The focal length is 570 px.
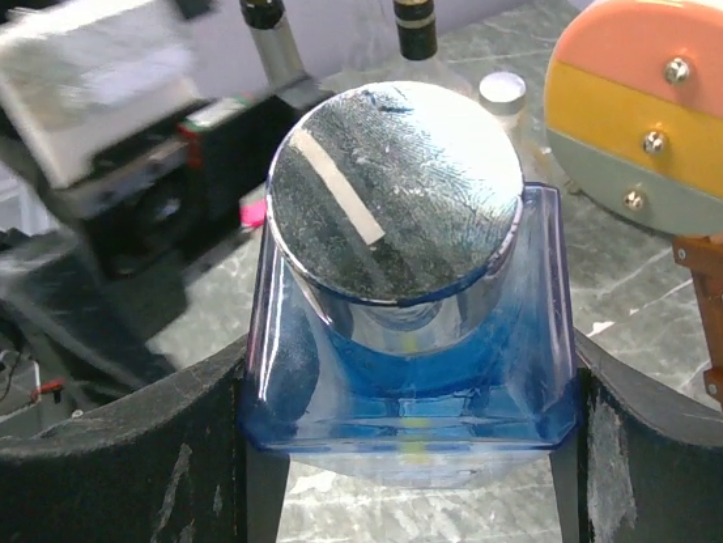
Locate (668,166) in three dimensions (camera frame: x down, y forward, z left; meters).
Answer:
(-0.093, 0.469, -0.273)

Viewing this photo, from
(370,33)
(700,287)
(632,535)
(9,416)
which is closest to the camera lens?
(632,535)

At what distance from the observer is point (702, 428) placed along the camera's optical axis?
0.218 ft

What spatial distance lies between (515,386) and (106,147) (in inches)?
6.67

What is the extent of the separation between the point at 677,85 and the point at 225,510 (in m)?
0.455

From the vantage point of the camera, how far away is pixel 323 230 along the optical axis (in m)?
0.079

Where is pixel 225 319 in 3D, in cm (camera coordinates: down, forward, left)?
(4.9, 60.6, 13.5)

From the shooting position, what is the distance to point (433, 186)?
78 millimetres

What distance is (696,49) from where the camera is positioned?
1.260ft

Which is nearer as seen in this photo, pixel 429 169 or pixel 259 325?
pixel 429 169

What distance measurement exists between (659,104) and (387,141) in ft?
1.456

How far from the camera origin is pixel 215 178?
9.48 inches

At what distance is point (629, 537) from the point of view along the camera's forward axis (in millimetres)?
73

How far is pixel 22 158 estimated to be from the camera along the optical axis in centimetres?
25.0

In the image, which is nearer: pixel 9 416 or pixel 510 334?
pixel 510 334

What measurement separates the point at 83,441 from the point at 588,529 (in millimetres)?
79

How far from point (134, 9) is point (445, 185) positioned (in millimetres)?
128

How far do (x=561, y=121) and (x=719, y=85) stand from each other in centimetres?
15.5

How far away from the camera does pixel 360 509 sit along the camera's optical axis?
0.475 m

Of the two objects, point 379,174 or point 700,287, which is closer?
point 379,174

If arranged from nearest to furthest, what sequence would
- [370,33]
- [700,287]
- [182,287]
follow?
[182,287] < [700,287] < [370,33]

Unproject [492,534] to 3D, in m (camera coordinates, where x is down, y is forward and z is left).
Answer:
(0.208, 0.442, -0.104)

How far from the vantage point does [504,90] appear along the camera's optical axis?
15.04 inches
